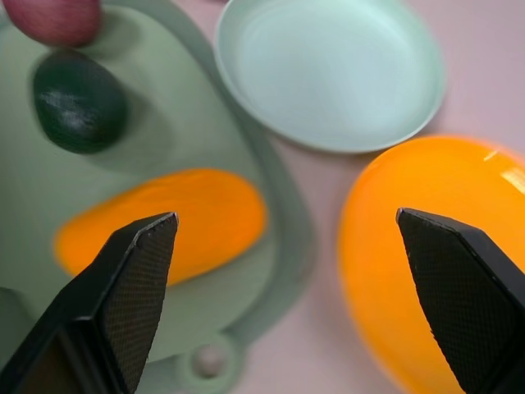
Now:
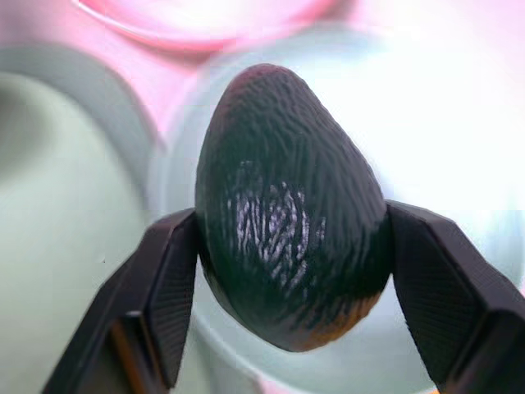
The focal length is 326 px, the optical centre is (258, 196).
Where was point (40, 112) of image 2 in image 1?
[116, 23]
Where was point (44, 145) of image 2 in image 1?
[121, 41]
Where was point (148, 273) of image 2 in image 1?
on the gripper
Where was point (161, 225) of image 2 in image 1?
on the gripper
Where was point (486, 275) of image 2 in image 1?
on the gripper
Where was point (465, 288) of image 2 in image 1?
on the gripper
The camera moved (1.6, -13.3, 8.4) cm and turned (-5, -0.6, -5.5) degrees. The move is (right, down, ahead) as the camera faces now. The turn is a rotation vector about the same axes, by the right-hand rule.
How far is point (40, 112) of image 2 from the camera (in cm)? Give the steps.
Same point in image 1: (116, 23)
Lens distortion: small
With the camera's turn undone = (116, 23) rotated by (5, 0.6, 5.5) degrees = (132, -28)
Shift in y = -28 - 112 = -140 px
Pixels from centre = -28 - 196 = -224 px
Depth = (focal length * move down - pixels from centre * move ahead) / shift = (326 * (-13.3) - (-224) * 8.4) / (-140) = (-4335.8 - (-1881.6)) / (-140) = -2454.2 / (-140) = 17.5 cm
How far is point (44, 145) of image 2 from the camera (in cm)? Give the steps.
Same point in image 1: (121, 41)
Lens distortion: small
With the camera's turn undone = (121, 41) rotated by (5, 0.6, 5.5) degrees = (136, -8)
Shift in y = -8 - 145 = -153 px
Pixels from centre = -8 - 196 = -204 px
Depth = (focal length * move down - pixels from centre * move ahead) / shift = (326 * (-13.3) - (-204) * 8.4) / (-153) = (-4335.8 - (-1713.6)) / (-153) = -2622.2 / (-153) = 17.1 cm
